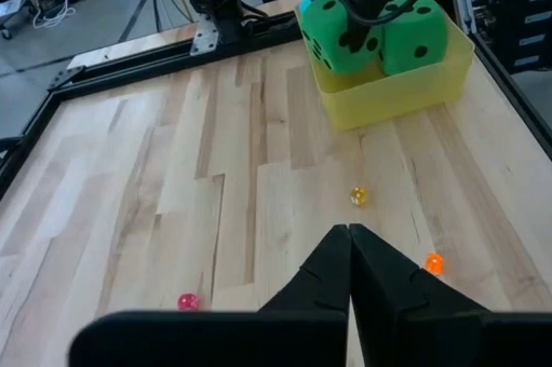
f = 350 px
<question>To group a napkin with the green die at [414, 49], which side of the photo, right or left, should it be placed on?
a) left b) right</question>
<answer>b</answer>
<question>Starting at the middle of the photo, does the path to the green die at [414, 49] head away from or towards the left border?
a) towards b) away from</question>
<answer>b</answer>
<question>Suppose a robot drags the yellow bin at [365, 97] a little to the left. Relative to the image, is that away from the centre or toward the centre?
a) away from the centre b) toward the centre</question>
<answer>b</answer>
